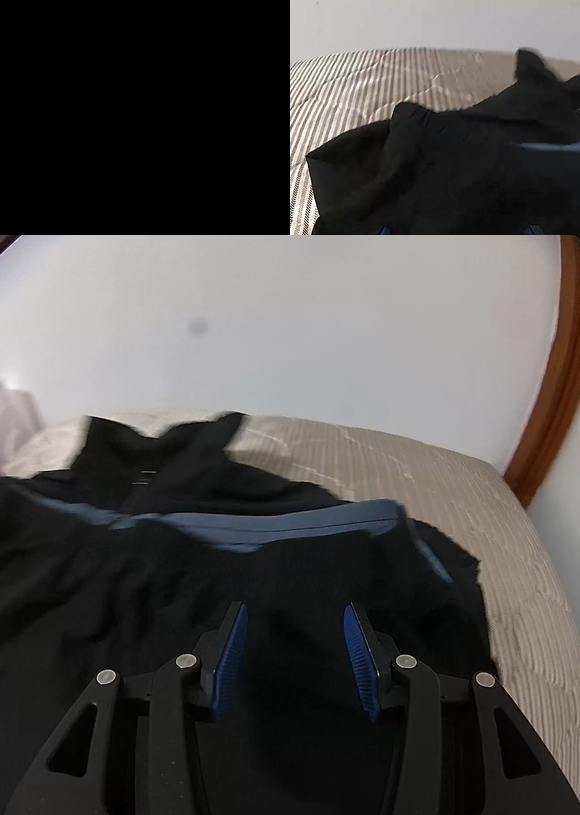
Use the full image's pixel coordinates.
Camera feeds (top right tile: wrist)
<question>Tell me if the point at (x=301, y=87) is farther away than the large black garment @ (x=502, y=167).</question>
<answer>yes</answer>
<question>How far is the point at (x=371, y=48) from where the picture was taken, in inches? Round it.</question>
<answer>about 15 inches</answer>
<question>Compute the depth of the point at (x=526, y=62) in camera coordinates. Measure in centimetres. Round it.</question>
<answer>about 23 centimetres</answer>
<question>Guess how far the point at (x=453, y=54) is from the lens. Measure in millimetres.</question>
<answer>about 384 millimetres</answer>
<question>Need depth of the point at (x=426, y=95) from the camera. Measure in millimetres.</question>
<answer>about 285 millimetres</answer>
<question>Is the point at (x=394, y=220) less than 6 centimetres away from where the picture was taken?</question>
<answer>no</answer>
